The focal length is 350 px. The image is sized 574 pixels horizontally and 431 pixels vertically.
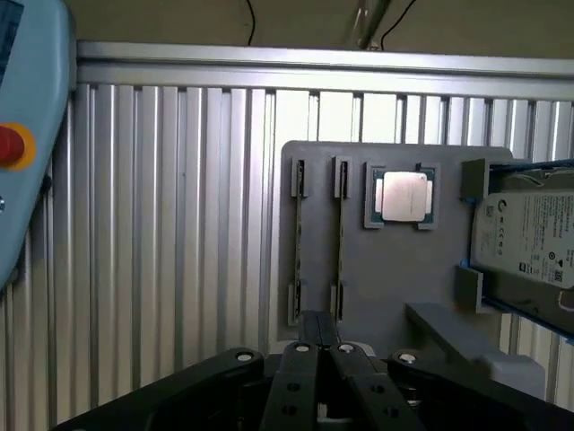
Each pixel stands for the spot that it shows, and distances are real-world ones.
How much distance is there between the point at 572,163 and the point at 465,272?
122 mm

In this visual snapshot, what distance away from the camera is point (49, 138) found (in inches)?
10.98

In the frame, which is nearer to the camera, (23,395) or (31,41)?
(31,41)

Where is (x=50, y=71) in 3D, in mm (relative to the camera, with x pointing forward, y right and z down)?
(274, -185, -117)

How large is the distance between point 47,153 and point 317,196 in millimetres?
225

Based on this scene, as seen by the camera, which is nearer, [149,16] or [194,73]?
[194,73]

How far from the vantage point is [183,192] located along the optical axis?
32.5 centimetres

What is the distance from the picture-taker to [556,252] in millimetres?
218

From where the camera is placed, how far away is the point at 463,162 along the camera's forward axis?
31.1cm

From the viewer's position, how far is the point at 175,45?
313mm

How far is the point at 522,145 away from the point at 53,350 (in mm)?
480

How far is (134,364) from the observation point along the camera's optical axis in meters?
0.331

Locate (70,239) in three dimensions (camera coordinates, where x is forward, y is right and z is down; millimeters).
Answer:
(325, -201, 18)

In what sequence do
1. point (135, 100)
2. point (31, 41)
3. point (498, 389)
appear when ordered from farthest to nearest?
point (135, 100), point (31, 41), point (498, 389)

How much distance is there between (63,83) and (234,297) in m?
0.227

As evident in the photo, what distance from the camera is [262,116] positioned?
320mm

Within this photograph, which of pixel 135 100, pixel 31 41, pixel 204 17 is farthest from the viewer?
pixel 204 17

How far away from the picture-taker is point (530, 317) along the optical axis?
0.241 m

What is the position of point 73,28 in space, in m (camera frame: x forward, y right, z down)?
(0.286, -0.174, -0.157)

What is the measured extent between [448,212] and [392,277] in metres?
0.077

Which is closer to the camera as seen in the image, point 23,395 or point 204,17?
point 23,395

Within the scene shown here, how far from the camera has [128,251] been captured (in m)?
0.325

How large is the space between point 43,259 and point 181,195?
143mm
